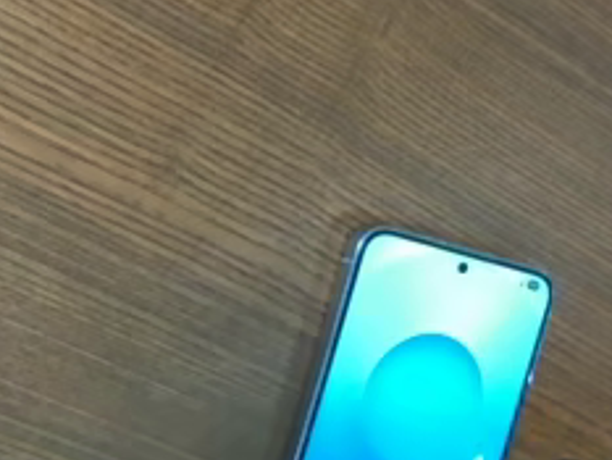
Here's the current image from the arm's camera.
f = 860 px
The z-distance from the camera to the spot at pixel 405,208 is 26.3 cm.
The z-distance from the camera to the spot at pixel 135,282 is 22.6 cm.
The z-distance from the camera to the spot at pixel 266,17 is 23.4 cm.
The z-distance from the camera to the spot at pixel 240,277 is 24.0 cm.
